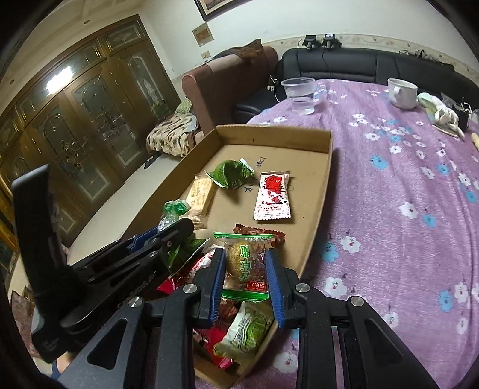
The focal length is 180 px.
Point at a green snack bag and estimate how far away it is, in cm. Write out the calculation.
Pixel: (230, 174)
Opposite edges: (223, 161), (238, 186)
Apparent span = sqrt((238 - 223)^2 + (186 - 161)^2) = 29 px
Physical span ≈ 3.8 cm
Depth = focal length * physical span / apparent span = 180 * 3.8 / 29 = 23.6 cm
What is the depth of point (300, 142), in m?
0.256
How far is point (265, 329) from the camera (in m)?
0.114
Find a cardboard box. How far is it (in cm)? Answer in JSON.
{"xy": [301, 151], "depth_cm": 26.1}
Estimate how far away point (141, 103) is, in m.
2.308
